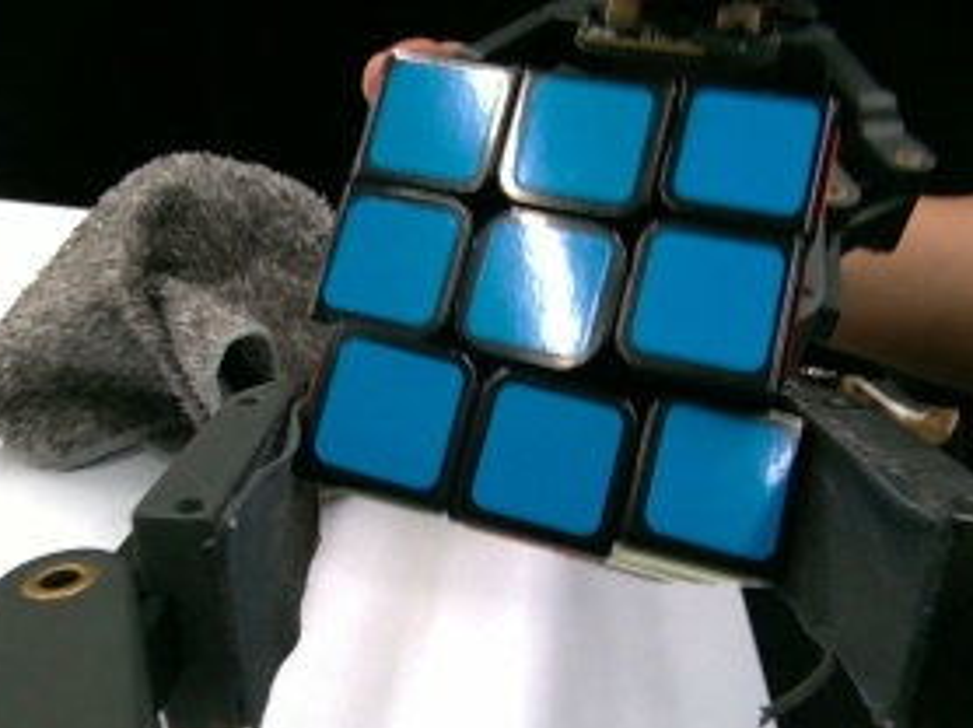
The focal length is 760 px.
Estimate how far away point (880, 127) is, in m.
0.156
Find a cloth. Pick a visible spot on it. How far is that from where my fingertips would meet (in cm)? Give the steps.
Where the fingertips would meet: pixel (526, 470), depth ~ 11.4 cm
Cloth: pixel (134, 316), depth ~ 25.7 cm
Ahead = object depth - fingertip depth = 25.7 - 11.4 = 14.3 cm
Right of the fingertips ~ -12.1 cm
Down from the fingertips ~ -4.3 cm
Distance = sqrt(ahead**2 + right**2 + down**2) = sqrt(14.3**2 + (-12.1)**2 + (-4.3)**2) = 19.2 cm
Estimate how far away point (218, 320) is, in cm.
24.9
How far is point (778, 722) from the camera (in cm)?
22.3
